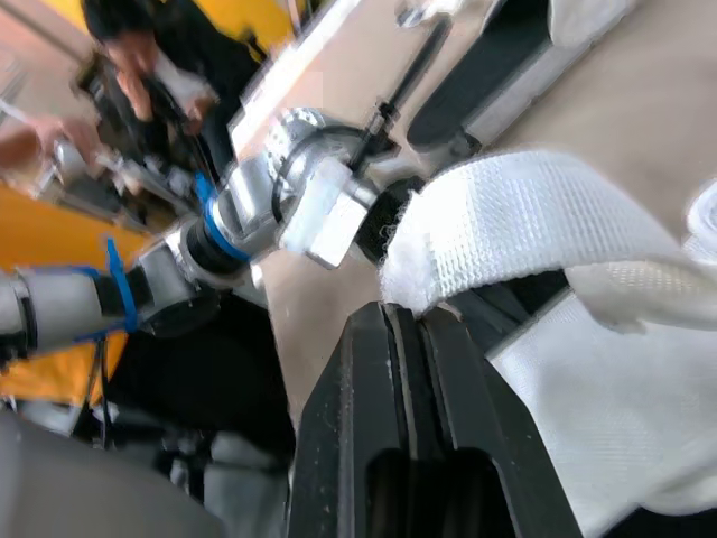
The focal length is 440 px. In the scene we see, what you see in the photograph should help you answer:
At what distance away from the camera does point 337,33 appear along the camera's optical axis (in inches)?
26.47

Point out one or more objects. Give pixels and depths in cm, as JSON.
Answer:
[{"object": "white strap", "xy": [525, 224], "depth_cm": 7.5}]

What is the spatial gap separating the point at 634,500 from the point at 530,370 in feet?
0.20

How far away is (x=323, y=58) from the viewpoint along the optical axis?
0.67 metres

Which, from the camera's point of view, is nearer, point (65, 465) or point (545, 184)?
point (545, 184)

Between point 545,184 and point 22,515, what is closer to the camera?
point 545,184

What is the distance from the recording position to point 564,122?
0.28m

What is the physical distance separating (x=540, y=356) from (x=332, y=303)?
188 millimetres

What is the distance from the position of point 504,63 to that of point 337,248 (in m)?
0.20

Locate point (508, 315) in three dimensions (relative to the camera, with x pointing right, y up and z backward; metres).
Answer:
(0.074, -0.022, -0.220)

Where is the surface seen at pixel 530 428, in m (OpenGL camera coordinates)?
(0.024, -0.022, -0.062)

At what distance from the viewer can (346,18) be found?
2.230 feet

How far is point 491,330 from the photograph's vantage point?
8.84 inches

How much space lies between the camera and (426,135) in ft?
1.08

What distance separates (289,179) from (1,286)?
0.700 feet

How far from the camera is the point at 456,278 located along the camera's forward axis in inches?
2.95

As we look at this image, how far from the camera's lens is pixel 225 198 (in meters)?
0.32

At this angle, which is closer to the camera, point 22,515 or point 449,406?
point 449,406
